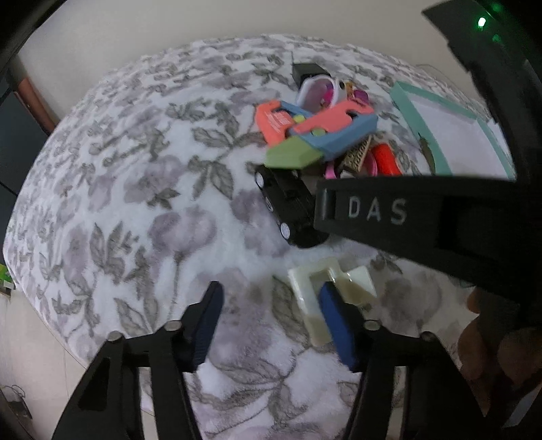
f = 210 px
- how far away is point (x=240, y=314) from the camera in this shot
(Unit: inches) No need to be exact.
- 6 inches
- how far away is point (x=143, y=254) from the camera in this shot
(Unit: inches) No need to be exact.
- 6 inches
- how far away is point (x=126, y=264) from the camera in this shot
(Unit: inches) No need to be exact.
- 6 inches
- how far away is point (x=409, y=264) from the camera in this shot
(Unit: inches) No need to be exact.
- 6 inches
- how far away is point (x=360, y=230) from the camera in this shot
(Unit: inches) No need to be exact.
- 2 inches
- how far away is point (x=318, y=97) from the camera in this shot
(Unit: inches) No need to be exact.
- 8 inches
